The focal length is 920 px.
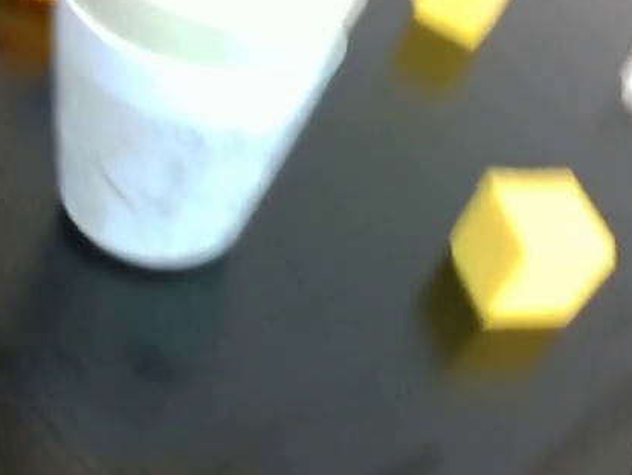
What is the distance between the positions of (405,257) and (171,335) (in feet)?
0.271

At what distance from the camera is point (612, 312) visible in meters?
0.300

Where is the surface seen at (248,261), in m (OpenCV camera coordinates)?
(-0.020, 0.007, 0.268)

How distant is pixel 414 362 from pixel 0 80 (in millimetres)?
155

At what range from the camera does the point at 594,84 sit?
402 millimetres

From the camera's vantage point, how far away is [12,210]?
0.844 feet

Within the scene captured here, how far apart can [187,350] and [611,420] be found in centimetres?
12.4

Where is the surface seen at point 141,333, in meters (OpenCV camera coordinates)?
(-0.046, 0.025, 0.241)

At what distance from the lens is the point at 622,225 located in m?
0.336

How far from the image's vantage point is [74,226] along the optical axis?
25.8 centimetres

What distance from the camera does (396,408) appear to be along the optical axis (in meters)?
0.248

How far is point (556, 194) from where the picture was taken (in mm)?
283

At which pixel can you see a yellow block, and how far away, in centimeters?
(533, 249), 26.4 centimeters

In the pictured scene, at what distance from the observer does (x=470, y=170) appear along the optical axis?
331 millimetres

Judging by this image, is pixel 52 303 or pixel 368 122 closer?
pixel 52 303

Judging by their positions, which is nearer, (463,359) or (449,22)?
(463,359)
